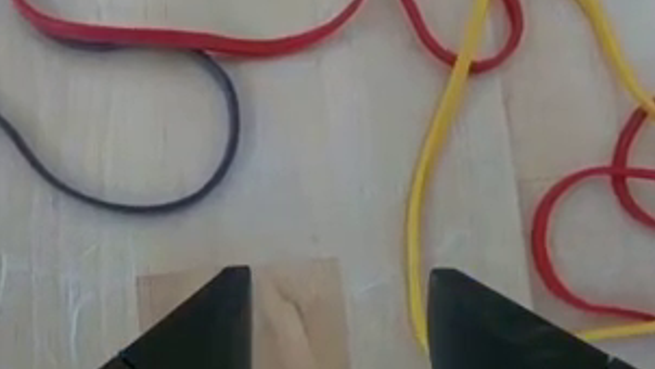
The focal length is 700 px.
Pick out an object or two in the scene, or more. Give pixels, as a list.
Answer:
- yellow rubber band (532, 150)

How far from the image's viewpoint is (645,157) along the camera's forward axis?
0.568 feet

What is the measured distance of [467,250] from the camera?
16.0 cm

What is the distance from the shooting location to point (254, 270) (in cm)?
14.9

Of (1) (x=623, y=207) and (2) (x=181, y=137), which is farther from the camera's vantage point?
(1) (x=623, y=207)

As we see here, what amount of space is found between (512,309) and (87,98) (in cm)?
9.8

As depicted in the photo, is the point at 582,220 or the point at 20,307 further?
the point at 582,220

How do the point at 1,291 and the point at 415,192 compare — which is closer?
the point at 1,291

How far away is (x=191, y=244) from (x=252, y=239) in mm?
13

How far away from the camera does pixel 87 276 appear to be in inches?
5.53

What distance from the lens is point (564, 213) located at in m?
0.167

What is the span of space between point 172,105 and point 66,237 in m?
0.035

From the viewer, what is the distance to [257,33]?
156mm

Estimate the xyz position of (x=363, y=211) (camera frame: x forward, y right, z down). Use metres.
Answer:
(0.156, 0.008, 0.006)

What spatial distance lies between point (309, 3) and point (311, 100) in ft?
0.075

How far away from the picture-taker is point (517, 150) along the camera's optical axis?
166 mm

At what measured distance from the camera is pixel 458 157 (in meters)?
0.163

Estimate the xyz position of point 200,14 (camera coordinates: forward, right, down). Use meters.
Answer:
(0.153, -0.028, -0.038)
